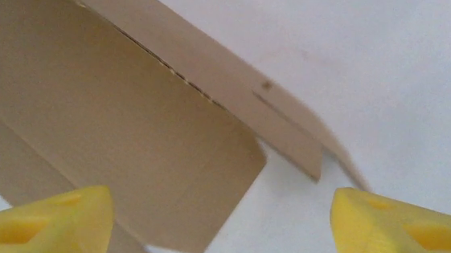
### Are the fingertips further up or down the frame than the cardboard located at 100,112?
down

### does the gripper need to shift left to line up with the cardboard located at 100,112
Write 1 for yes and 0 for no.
1

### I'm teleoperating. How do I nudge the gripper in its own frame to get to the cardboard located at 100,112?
left by 12.6 cm, down by 9.8 cm, forward by 21.4 cm

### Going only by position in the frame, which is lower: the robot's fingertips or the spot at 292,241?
the spot at 292,241

